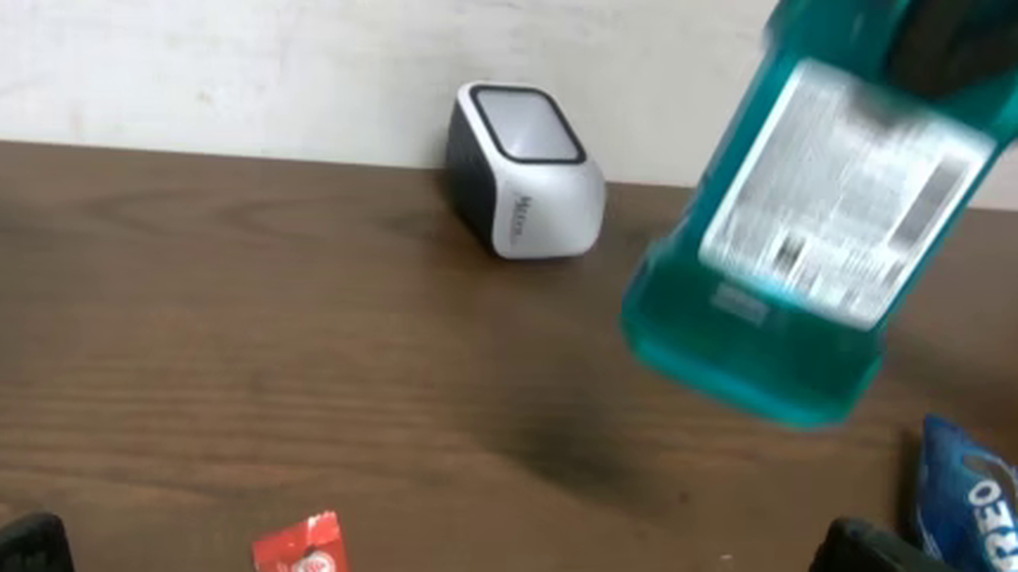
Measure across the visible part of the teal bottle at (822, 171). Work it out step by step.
True size ≈ 6.5 cm
Edges: (736, 118), (939, 245)
Apparent size = √((939 − 736)² + (245 − 118)²) = 239 px
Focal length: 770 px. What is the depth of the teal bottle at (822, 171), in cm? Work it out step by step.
Distance = focal length × true size ÷ apparent size = 770 × 6.5 ÷ 239 = 20.9 cm
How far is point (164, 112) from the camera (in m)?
0.57
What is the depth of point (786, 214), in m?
0.21
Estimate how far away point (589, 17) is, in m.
0.61
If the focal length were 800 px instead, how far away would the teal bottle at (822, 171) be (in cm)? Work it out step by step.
Distance = focal length × true size ÷ apparent size = 800 × 6.5 ÷ 239 = 21.8 cm
